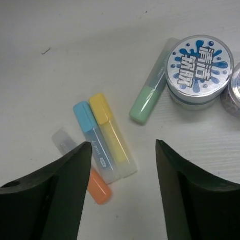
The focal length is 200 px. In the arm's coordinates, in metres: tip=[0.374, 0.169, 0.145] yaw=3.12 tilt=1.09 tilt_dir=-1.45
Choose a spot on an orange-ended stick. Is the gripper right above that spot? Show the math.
Orange-ended stick: pixel (98, 187)
Spot straight below the gripper: (151, 150)
Error right in the image ≈ -0.068 m
Error up in the image ≈ -0.046 m
Image right, in the arm's axes = (cos(yaw), sin(yaw)) = (cos(3.12), sin(3.12)) = (-1.000, 0.022)
Image up, in the arm's axes = (-sin(yaw), cos(yaw)) = (-0.022, -1.000)
Move = error right * image right + error up * image up = -0.068 * (-1.000, 0.022) + (-0.046) * (-0.022, -1.000) = (0.069, 0.045) m
Goal = tip + move = (0.374, 0.169) + (0.069, 0.045) = (0.443, 0.214) m
Distance to move = sqrt(0.069^2 + 0.045^2) = 0.082 m
Lined up (within 0.02 m)? 0.082 >= 0.02, so no
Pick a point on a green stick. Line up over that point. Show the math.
Green stick: pixel (150, 92)
Spot straight below the gripper: (151, 150)
Error right in the image ≈ 0.004 m
Error up in the image ≈ 0.071 m
Image right, in the arm's axes = (cos(yaw), sin(yaw)) = (cos(3.12), sin(3.12)) = (-1.000, 0.022)
Image up, in the arm's axes = (-sin(yaw), cos(yaw)) = (-0.022, -1.000)
Move = error right * image right + error up * image up = 0.004 * (-1.000, 0.022) + 0.071 * (-0.022, -1.000) = (-0.006, -0.071) m
Goal = tip + move = (0.374, 0.169) + (-0.006, -0.071) = (0.368, 0.098) m
Distance to move = sqrt((-0.006)^2 + (-0.071)^2) = 0.071 m
Lined up before the move (within 0.02 m)? 0.071 >= 0.02, so no
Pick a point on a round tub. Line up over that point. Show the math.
Round tub: pixel (200, 71)
Spot straight below the gripper: (151, 150)
Error right in the image ≈ 0.062 m
Error up in the image ≈ 0.069 m
Image right, in the arm's axes = (cos(yaw), sin(yaw)) = (cos(3.12), sin(3.12)) = (-1.000, 0.022)
Image up, in the arm's axes = (-sin(yaw), cos(yaw)) = (-0.022, -1.000)
Move = error right * image right + error up * image up = 0.062 * (-1.000, 0.022) + 0.069 * (-0.022, -1.000) = (-0.064, -0.068) m
Goal = tip + move = (0.374, 0.169) + (-0.064, -0.068) = (0.310, 0.101) m
Distance to move = sqrt((-0.064)^2 + (-0.068)^2) = 0.093 m
Lined up before the move (within 0.02 m)? 0.093 >= 0.02, so no
